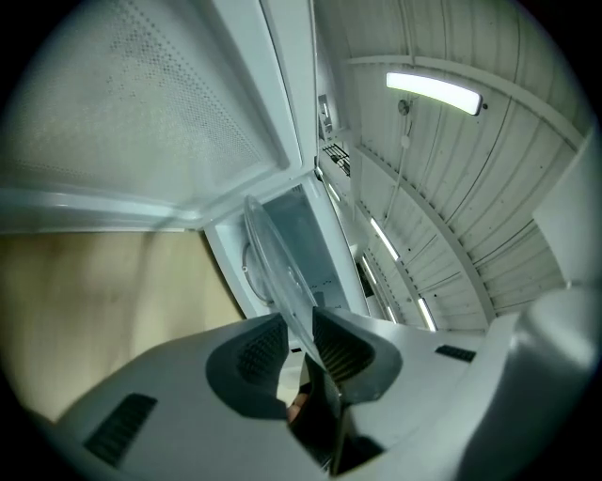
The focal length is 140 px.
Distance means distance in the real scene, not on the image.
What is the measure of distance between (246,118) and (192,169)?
3.16 inches

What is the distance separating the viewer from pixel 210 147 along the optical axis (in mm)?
108

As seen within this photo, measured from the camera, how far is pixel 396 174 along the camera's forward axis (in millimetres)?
2270

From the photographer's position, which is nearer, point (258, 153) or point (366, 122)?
point (258, 153)

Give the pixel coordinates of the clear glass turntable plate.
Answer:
(273,254)

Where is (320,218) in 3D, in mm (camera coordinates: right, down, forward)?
(34, -37, 231)

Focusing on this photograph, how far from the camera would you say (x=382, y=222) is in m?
3.75

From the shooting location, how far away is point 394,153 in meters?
2.08

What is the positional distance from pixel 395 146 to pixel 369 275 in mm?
4072

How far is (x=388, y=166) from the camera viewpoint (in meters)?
2.40

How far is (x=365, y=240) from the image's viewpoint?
4.25 metres

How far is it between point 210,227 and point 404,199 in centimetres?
324.2

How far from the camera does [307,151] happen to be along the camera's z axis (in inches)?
6.54

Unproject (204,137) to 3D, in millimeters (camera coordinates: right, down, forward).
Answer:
(-82, -90, 93)

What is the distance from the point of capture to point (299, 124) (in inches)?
4.54

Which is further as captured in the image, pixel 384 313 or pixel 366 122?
pixel 384 313

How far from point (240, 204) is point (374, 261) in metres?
5.22

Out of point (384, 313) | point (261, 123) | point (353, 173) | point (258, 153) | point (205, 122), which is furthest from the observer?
point (384, 313)
